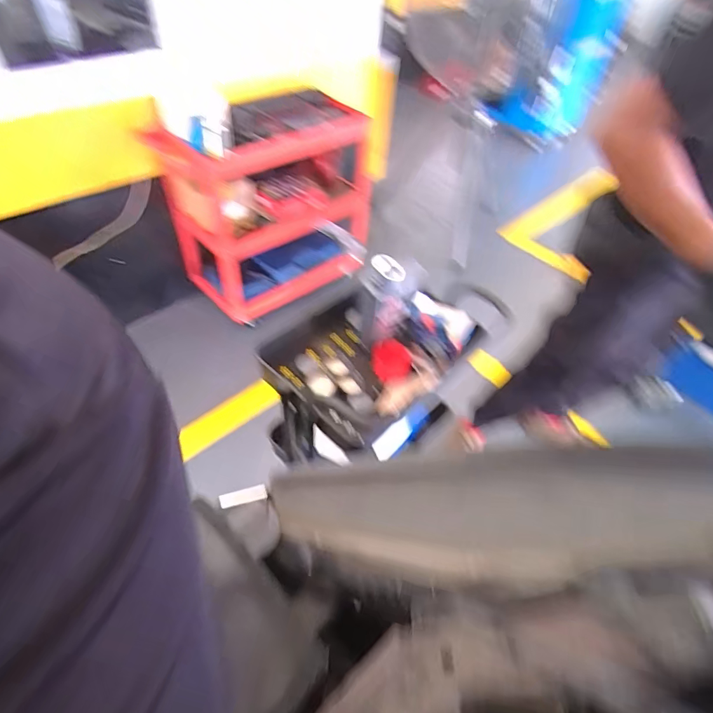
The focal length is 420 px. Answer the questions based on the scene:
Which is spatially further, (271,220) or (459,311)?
(271,220)

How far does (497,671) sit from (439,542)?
9.7 cm

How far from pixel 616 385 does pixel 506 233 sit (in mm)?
1200

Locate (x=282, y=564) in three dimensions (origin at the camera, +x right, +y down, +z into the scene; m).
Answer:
(-0.063, 0.177, 0.361)

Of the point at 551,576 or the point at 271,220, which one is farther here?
the point at 271,220

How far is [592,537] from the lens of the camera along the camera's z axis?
1.182 ft

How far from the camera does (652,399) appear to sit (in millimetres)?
1675

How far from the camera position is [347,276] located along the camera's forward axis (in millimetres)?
2083

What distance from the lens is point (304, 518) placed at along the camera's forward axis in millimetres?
383

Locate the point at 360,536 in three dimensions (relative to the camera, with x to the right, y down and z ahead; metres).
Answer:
(0.004, 0.159, 0.375)

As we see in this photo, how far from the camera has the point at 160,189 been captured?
4.994 feet

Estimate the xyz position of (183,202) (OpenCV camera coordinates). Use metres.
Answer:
(-0.627, -0.558, 1.538)

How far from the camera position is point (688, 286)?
0.830 m

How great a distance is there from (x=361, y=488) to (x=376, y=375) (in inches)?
18.18

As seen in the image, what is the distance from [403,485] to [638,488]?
212 mm

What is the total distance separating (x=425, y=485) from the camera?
0.393m

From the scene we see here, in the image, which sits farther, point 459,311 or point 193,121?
point 193,121

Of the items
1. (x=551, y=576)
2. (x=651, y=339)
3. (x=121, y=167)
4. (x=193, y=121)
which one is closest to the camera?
(x=551, y=576)

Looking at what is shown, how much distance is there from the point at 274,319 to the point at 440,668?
165.7 centimetres

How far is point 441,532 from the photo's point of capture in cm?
38.1

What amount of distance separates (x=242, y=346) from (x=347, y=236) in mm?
732

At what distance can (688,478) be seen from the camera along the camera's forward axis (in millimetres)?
379

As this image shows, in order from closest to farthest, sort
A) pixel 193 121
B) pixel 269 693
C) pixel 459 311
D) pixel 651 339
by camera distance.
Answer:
pixel 269 693, pixel 459 311, pixel 651 339, pixel 193 121
